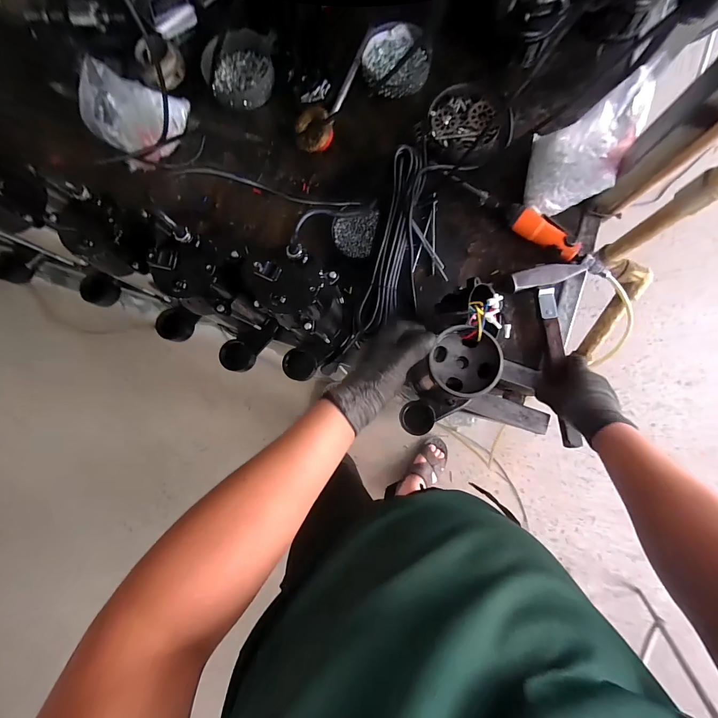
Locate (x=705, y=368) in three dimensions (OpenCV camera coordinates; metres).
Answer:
(1.505, 0.043, 1.525)

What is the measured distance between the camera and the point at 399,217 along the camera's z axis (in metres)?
0.599

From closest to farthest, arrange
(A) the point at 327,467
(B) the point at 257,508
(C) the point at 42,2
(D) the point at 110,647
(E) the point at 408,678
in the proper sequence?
(E) the point at 408,678 → (D) the point at 110,647 → (B) the point at 257,508 → (A) the point at 327,467 → (C) the point at 42,2

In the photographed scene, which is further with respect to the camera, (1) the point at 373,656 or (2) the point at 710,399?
(2) the point at 710,399

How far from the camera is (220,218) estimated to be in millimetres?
669

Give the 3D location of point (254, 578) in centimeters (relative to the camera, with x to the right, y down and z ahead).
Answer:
(-9.0, 18.7, 30.0)

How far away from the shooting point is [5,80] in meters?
0.630

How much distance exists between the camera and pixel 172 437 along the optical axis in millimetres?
1414

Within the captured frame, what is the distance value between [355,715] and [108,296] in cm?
71.4

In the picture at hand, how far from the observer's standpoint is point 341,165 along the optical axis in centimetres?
68.0

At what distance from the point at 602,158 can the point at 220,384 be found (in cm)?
134.2

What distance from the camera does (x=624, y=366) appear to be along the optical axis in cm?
139.5

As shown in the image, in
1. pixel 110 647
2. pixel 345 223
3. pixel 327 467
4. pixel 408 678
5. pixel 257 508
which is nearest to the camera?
pixel 408 678

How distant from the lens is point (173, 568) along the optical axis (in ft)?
0.863

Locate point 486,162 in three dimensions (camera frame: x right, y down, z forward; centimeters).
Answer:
(24.4, -37.5, 66.8)

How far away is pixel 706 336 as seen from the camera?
150.5 cm

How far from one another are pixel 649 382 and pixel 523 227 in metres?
1.164

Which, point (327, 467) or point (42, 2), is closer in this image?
point (327, 467)

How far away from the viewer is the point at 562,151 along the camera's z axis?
553 millimetres

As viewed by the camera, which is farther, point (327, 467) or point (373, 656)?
point (327, 467)

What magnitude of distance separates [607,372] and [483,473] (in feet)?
2.145

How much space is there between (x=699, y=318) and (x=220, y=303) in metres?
1.949

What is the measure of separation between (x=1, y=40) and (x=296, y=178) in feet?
2.049
